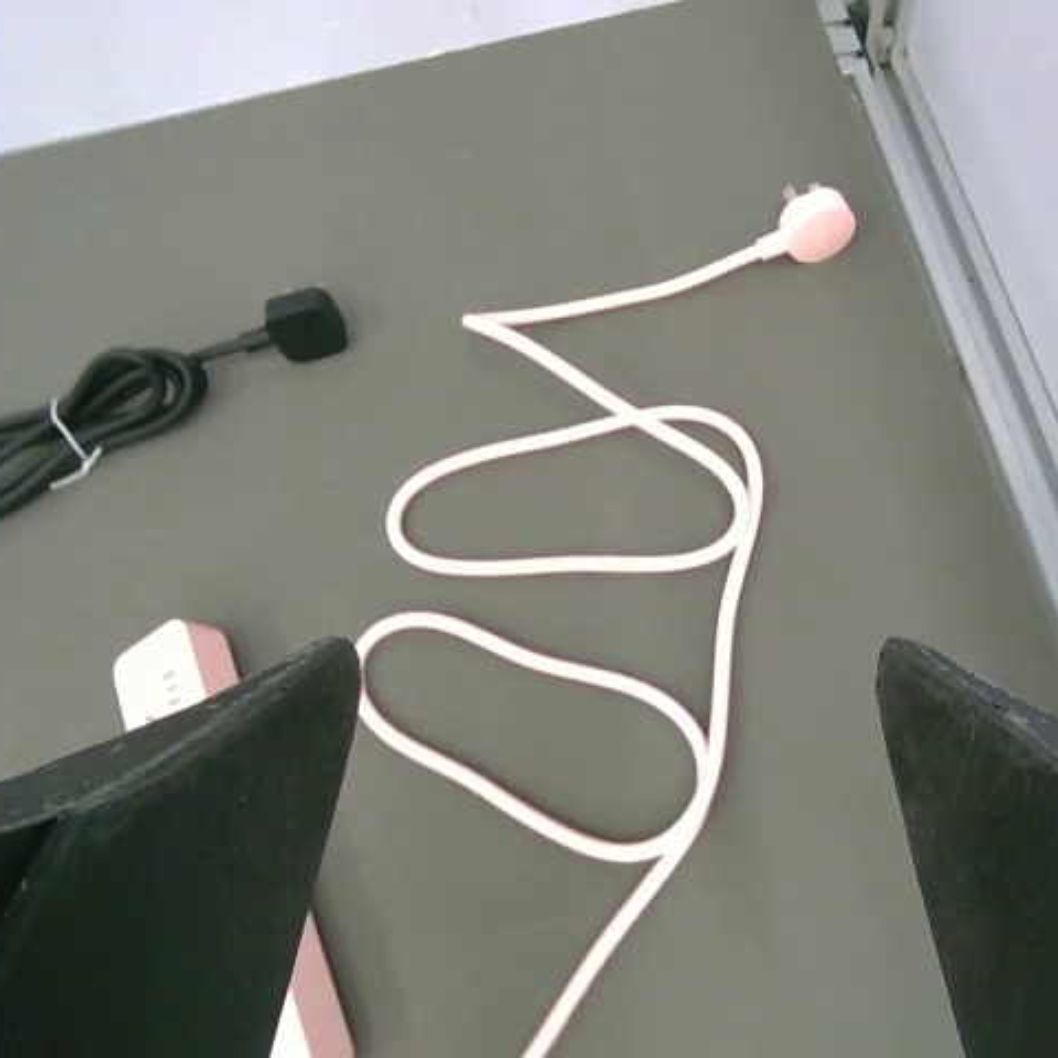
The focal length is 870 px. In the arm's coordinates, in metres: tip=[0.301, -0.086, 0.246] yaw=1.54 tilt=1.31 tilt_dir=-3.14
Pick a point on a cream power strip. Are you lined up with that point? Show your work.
Cream power strip: pixel (177, 666)
Where the gripper would land, going straight down: (689, 816)
Offset right in the image ≈ -0.222 m
Offset up in the image ≈ 0.061 m
Image right, in the arm's axes = (cos(yaw), sin(yaw)) = (cos(1.54), sin(1.54)) = (0.031, 1.000)
Image up, in the arm's axes = (-sin(yaw), cos(yaw)) = (-1.000, 0.031)
Move = offset right × image right + offset up × image up = -0.222 × (0.031, 1.000) + 0.061 × (-1.000, 0.031) = (-0.068, -0.220) m
Goal = tip + move = (0.301, -0.086) + (-0.068, -0.220) = (0.233, -0.306) m
Length of the move = √((-0.068)² + (-0.220)²) = 0.230 m
Lined up (within 0.02 m)? 0.230 ≥ 0.02, so no
